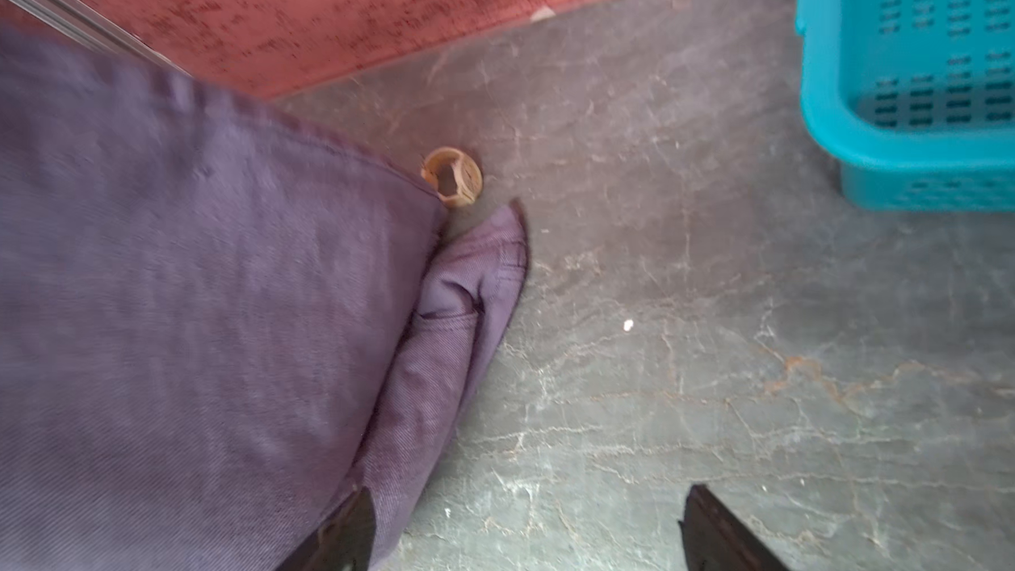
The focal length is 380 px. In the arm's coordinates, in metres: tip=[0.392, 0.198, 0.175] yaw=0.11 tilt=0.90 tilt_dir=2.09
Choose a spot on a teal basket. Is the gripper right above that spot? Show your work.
Teal basket: at (940, 46)
Spot straight below the gripper: (640, 466)
Error right in the picture ≈ 0.194 m
Error up in the picture ≈ 0.214 m
Picture right, in the arm's axes = (cos(yaw), sin(yaw)) = (cos(0.11), sin(0.11)) = (0.994, 0.110)
Picture up, in the arm's axes = (-sin(yaw), cos(yaw)) = (-0.110, 0.994)
Move = error right × picture right + error up × picture up = 0.194 × (0.994, 0.110) + 0.214 × (-0.110, 0.994) = (0.169, 0.234) m
Target = tip + move = (0.392, 0.198) + (0.169, 0.234) = (0.561, 0.432) m
Distance to move = √(0.169² + 0.234²) = 0.289 m
Lined up (within 0.02 m)? 0.289 ≥ 0.02, so no
